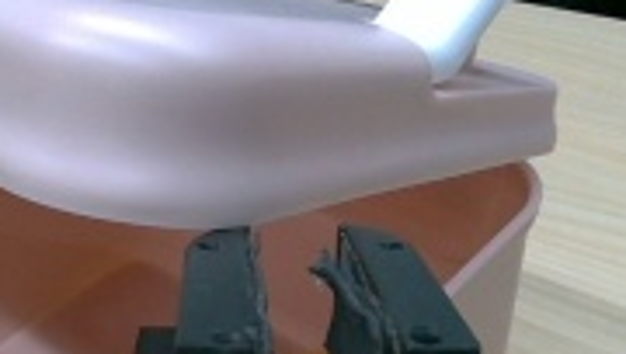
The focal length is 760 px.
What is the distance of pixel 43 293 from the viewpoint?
351 mm

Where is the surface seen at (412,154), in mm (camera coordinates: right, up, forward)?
(19, 4, 152)

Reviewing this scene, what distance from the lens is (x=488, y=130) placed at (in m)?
0.175

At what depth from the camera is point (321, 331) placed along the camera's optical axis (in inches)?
12.84

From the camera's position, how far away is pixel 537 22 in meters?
0.607

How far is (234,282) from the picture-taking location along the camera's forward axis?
0.273 ft

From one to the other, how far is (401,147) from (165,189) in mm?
67

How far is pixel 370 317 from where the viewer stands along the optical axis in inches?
3.45

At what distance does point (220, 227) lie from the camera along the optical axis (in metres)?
0.095

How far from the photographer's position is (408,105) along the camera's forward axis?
14.2cm

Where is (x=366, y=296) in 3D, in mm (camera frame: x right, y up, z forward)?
(6, -15, 92)

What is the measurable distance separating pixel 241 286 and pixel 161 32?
1.27 inches

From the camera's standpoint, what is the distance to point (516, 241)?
0.200 meters

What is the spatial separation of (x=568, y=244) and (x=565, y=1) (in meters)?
1.807

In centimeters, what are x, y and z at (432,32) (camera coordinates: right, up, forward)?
(2.2, 2.7, 15.2)
